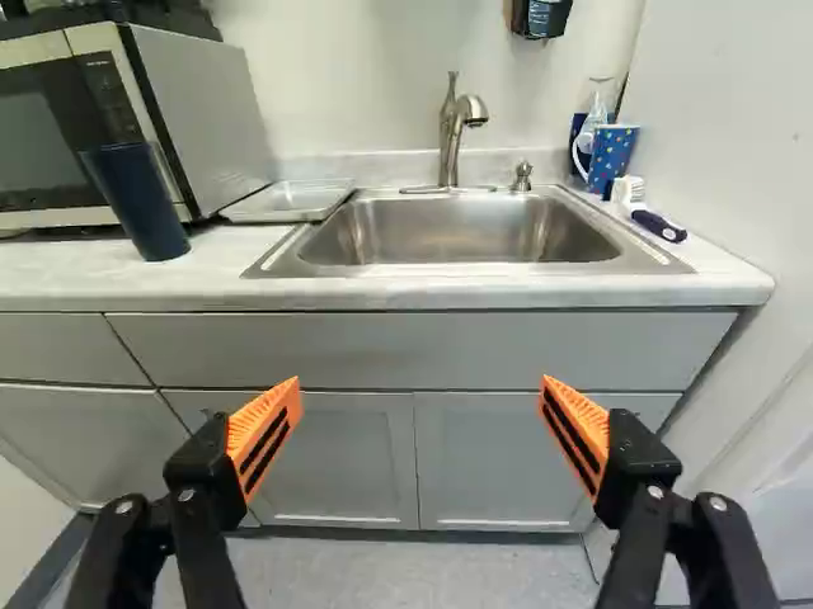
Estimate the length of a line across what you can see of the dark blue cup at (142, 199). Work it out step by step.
Physical size ≈ 7.6 cm
Edges: (114, 210), (165, 191)
Apparent size = √((165 - 114)² + (210 - 191)²) = 54 px
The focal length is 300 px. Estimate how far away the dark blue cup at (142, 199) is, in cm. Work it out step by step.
Distance = focal length · physical size / apparent size = 300 · 7.6 / 54 = 42.2 cm
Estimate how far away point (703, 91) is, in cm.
47.8
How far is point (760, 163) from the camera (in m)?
0.39
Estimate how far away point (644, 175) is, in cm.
63.7
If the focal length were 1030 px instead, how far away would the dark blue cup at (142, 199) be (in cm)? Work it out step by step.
Distance = focal length · physical size / apparent size = 1030 · 7.6 / 54 = 145.0 cm
